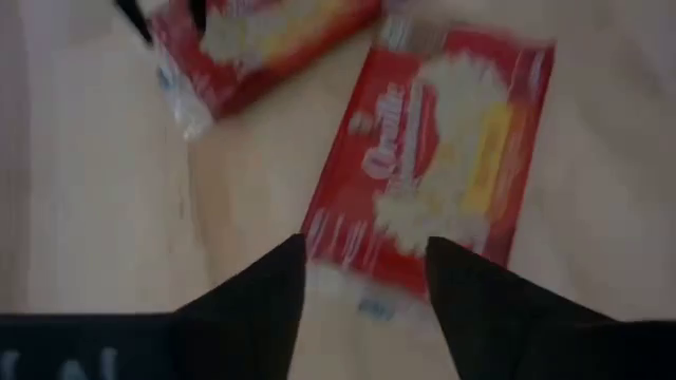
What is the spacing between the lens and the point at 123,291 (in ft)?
0.661

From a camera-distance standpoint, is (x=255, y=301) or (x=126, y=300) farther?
(x=126, y=300)

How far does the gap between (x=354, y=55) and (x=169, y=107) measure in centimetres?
13.2

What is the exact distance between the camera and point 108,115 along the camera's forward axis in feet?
0.785

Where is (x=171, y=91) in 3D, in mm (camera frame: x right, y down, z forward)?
(-119, -72, 238)

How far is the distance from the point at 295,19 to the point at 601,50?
0.195 metres

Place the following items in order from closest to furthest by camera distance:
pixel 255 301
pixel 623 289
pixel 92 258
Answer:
1. pixel 255 301
2. pixel 623 289
3. pixel 92 258

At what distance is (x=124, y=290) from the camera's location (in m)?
0.201

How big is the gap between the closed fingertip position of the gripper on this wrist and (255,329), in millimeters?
58

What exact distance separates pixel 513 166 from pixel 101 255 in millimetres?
250

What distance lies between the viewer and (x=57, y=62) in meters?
0.258

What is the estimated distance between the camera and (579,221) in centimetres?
18.1

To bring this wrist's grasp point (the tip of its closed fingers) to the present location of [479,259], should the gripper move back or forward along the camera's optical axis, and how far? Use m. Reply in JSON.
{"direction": "back", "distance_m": 0.023}

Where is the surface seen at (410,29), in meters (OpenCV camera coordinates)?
(0.045, -0.107, 0.221)

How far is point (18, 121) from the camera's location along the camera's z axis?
0.808ft

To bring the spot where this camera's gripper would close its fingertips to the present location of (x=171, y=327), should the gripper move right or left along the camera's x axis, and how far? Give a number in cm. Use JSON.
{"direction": "left", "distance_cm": 2.7}

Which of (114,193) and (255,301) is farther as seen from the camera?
(114,193)

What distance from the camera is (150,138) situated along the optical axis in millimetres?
230

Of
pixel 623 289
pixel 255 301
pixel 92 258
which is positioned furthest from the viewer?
pixel 92 258

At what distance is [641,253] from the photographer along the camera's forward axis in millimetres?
175

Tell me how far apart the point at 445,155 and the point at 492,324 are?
0.453 feet

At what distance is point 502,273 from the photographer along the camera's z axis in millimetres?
77

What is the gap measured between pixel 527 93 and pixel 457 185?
2.77 inches

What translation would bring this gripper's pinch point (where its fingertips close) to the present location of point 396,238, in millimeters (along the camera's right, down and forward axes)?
(20, 5, 75)

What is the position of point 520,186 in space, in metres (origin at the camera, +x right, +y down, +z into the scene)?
(0.097, -0.004, 0.184)

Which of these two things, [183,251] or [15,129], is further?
[15,129]

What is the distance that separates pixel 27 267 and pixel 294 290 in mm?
226
